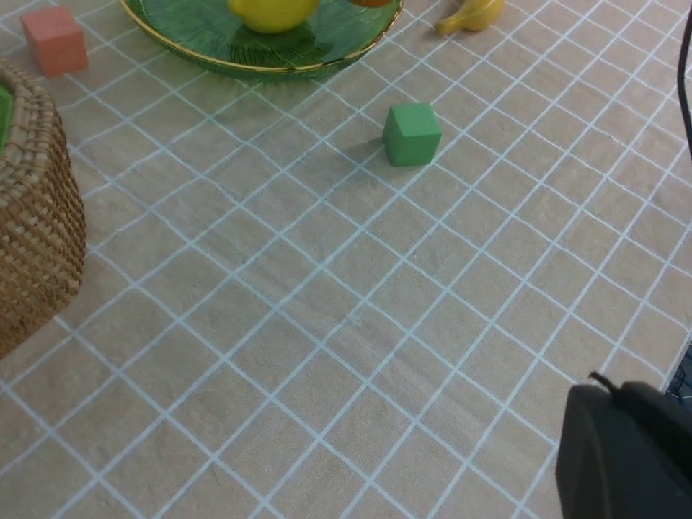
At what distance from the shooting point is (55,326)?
16.66 inches

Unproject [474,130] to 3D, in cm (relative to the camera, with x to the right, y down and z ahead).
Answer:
(11.9, -12.0, 60.3)

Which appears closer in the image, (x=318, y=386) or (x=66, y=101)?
(x=318, y=386)

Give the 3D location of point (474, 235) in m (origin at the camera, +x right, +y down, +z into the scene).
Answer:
(0.104, -0.020, 0.527)

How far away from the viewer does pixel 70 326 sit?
0.425m

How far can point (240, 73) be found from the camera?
0.552 metres

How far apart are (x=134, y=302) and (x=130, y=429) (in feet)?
0.295

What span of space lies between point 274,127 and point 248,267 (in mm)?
150

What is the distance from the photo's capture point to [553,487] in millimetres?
409

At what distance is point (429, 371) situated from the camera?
44.5 centimetres

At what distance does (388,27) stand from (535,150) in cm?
17.5

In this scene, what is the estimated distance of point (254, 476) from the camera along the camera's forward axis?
0.385 metres

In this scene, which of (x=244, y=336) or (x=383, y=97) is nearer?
(x=244, y=336)

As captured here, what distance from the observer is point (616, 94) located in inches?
26.18

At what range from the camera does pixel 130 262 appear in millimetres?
461

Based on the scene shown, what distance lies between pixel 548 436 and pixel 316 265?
20.0 cm

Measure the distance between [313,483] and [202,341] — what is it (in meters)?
0.119

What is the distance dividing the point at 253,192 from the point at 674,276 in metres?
0.349

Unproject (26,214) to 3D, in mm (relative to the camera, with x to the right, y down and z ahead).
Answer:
(-166, -23, 343)

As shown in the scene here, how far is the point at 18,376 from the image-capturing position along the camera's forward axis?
400mm
